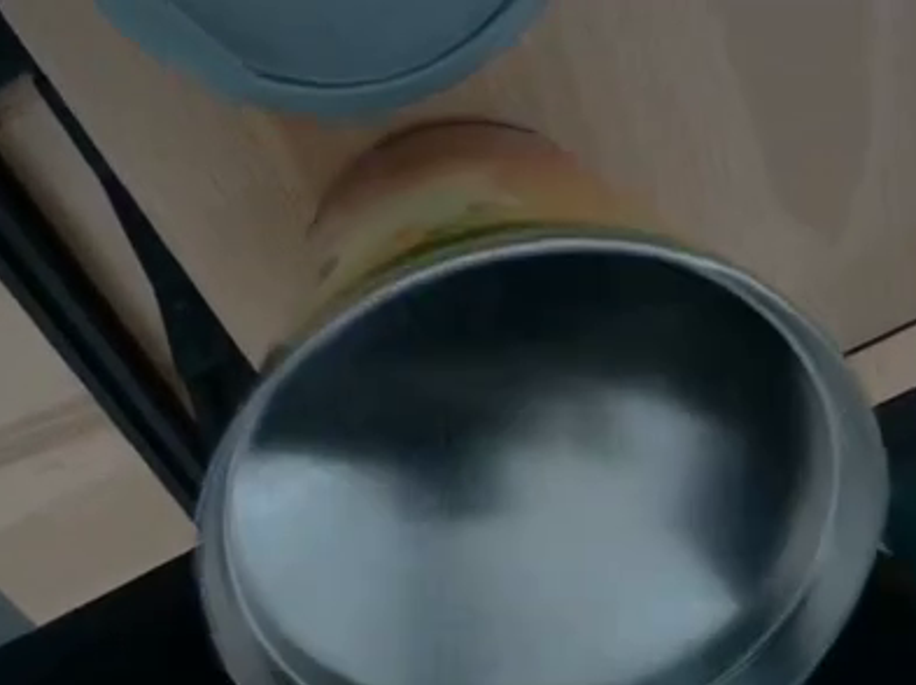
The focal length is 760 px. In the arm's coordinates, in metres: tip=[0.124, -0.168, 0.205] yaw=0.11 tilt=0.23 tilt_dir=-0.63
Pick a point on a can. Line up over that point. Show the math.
Can: at (537, 499)
Going straight down, the gripper lands at: (541, 557)
Offset right in the image ~ -0.005 m
Offset up in the image ~ 0.020 m
Image right, in the arm's axes = (cos(yaw), sin(yaw)) = (cos(0.11), sin(0.11)) = (0.994, 0.110)
Image up, in the arm's axes = (-sin(yaw), cos(yaw)) = (-0.110, 0.994)
Move = offset right * image right + offset up * image up = -0.005 * (0.994, 0.110) + 0.020 * (-0.110, 0.994) = (-0.007, 0.019) m
New position = tip + move = (0.124, -0.168) + (-0.007, 0.019) = (0.117, -0.149) m
Length of the move = sqrt((-0.007)**2 + 0.019**2) = 0.02025 m
Lined up to begin with (within 0.02 m)? 0.02025 >= 0.02, so no
